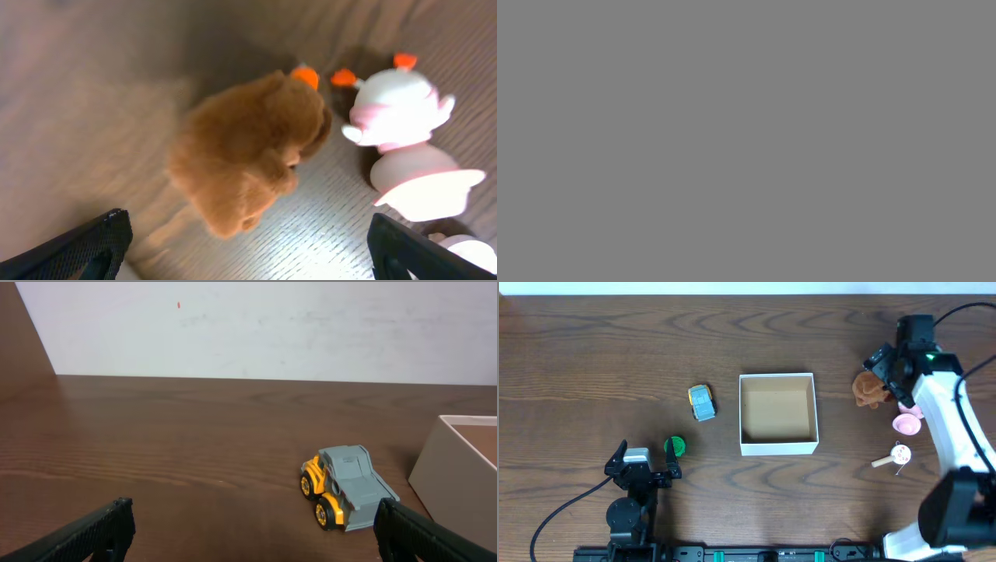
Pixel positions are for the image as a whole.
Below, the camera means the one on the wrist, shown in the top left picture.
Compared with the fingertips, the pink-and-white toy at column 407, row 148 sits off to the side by 108 millimeters to the right.
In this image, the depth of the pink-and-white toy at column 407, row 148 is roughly 167 millimeters.
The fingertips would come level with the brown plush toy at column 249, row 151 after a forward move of 59 millimeters.
